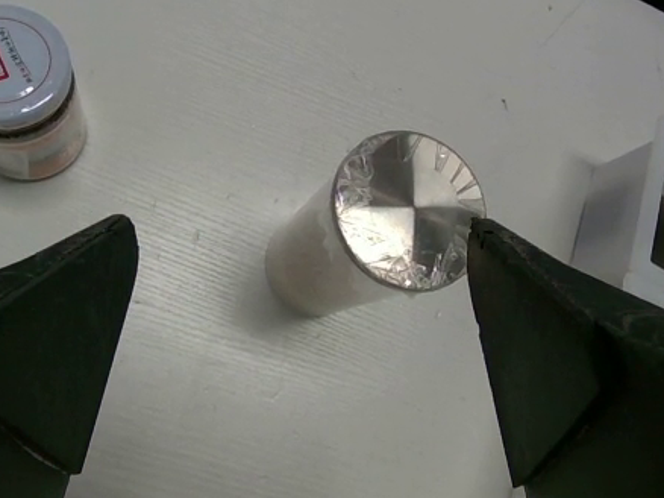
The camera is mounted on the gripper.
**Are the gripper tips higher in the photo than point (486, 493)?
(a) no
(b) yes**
b

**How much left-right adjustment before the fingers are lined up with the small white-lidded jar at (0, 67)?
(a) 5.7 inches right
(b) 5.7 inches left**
b

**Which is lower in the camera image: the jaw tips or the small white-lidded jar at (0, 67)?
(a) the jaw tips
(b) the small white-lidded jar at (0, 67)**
a

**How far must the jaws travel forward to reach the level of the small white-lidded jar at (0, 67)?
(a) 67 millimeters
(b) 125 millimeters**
b

